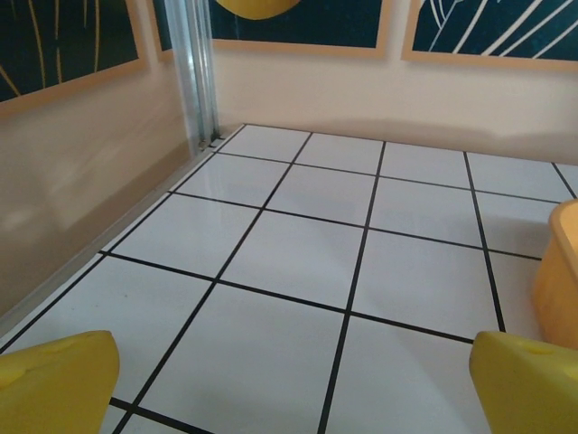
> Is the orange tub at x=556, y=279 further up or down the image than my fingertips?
up
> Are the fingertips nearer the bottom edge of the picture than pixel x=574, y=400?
no
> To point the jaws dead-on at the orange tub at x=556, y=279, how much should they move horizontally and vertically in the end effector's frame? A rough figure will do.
0.16 meters right, then 0.06 meters down
